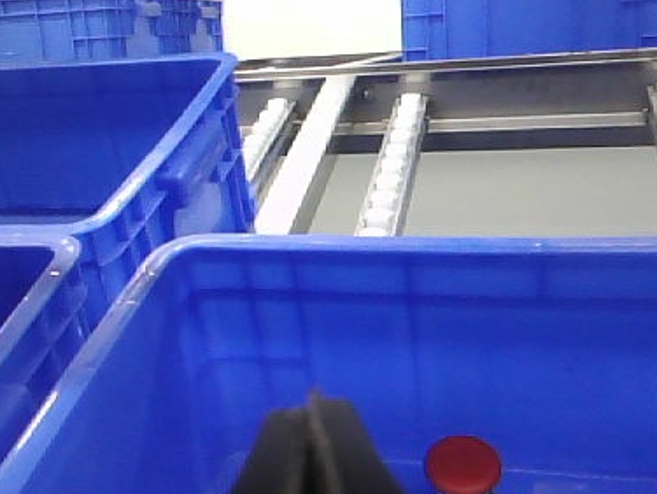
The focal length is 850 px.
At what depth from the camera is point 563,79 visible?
1.001 meters

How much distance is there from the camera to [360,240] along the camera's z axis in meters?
0.461

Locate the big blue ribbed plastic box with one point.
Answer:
(473, 274)

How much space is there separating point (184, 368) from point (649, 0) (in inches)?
40.48

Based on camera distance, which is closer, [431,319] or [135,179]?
[431,319]

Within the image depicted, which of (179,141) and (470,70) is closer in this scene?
(179,141)

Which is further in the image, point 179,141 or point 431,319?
point 179,141

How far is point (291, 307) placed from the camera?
1.579 ft

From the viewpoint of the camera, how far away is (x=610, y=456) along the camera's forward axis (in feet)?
1.610

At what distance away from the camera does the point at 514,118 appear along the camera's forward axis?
102.6 cm

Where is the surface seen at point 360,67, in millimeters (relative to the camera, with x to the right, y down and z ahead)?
(39, -224, 1067)

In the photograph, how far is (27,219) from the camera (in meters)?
0.859

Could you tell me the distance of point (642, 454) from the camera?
48.6 centimetres

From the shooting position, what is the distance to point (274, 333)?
0.493m

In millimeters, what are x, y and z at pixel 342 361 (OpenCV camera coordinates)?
(8, 66, 494)

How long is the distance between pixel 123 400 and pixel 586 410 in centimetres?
24.9

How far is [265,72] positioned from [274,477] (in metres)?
1.032

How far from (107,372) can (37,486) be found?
6.9 centimetres
